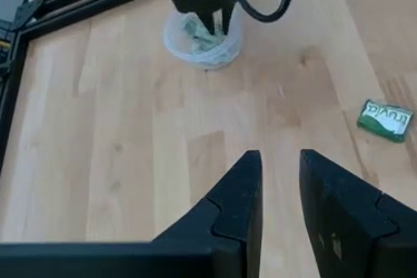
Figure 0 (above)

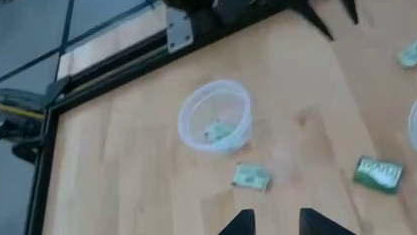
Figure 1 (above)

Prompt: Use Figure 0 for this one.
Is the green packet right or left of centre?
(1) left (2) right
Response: (2)

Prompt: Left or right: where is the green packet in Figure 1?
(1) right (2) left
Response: (1)

